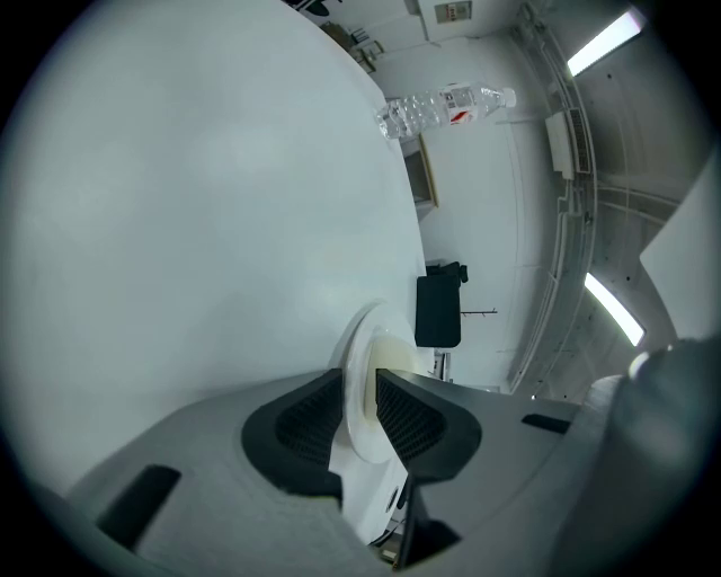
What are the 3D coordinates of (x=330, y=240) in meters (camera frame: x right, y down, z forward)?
(-0.019, -0.030, 0.106)

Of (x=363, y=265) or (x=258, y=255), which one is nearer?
(x=258, y=255)

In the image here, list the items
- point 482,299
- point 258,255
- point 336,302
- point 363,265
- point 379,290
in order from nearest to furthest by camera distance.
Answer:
1. point 258,255
2. point 336,302
3. point 363,265
4. point 379,290
5. point 482,299

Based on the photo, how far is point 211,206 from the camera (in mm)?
47

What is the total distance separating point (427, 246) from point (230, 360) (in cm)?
355.6

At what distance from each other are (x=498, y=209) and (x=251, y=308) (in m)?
3.60

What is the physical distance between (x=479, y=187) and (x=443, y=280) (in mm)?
3197

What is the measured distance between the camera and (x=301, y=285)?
0.08 meters

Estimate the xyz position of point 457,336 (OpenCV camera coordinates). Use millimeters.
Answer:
(169, 84, 265)

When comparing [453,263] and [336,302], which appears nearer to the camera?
[336,302]

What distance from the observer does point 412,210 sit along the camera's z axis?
34.7 centimetres

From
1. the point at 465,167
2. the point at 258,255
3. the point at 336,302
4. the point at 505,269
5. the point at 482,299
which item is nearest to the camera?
the point at 258,255

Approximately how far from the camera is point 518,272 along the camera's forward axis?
103.29 inches

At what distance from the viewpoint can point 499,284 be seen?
2.91m

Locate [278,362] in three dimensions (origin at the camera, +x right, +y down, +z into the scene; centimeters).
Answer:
(-3.7, 3.4, 7.0)

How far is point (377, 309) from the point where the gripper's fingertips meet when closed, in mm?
60

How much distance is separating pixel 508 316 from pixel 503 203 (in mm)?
2439

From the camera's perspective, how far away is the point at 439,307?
0.30 m

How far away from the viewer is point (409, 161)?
8.283ft

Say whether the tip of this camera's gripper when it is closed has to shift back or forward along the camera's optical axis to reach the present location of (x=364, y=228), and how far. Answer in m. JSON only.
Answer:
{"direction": "forward", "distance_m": 0.038}

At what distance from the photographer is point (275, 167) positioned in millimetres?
69

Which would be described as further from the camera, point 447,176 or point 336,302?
point 447,176

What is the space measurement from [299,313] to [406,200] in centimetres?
31.0

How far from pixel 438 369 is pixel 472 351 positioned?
361.4cm

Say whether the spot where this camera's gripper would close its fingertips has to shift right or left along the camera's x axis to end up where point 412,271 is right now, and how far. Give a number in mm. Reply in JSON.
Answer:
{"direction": "right", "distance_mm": 91}

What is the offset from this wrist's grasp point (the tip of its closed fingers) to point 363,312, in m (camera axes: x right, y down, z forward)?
(-0.005, -0.033, 0.029)

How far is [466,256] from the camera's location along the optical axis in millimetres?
2965
